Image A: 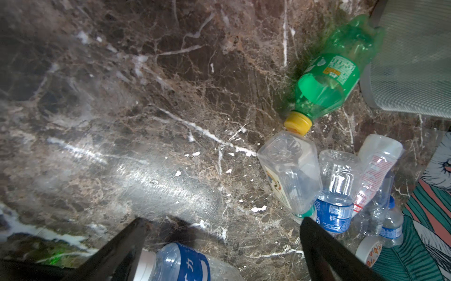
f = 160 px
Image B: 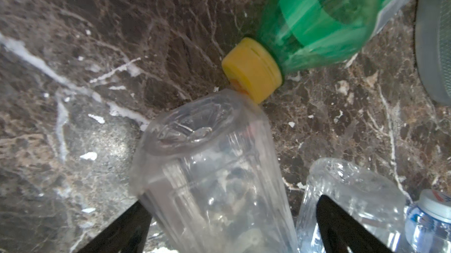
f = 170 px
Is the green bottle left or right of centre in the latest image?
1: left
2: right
2
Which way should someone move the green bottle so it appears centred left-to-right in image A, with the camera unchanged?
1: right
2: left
2
